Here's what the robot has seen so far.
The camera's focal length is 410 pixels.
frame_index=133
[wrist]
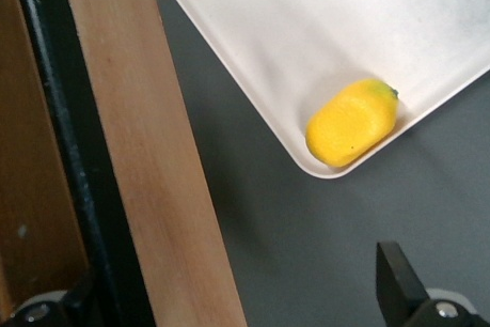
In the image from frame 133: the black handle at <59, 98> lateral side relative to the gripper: left
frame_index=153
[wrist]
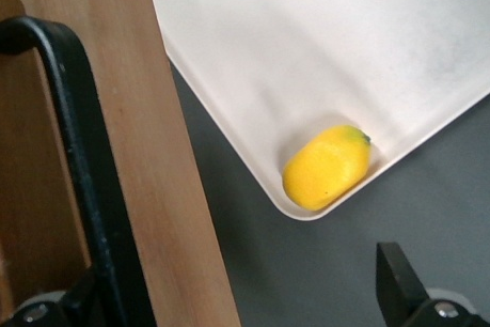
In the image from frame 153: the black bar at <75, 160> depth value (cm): 11.7
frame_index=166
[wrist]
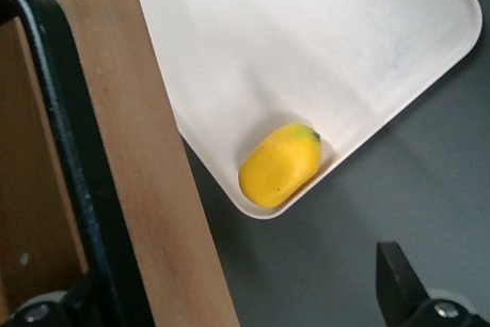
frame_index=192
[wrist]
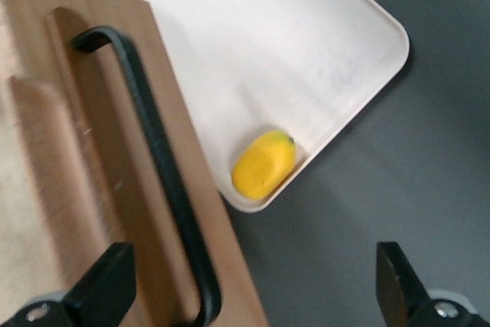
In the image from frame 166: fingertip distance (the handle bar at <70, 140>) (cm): 7.7
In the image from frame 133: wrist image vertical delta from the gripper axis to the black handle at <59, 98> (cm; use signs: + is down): -6.1
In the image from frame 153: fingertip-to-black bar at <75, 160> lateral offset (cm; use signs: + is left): 4.8
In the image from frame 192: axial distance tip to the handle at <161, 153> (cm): 4.7
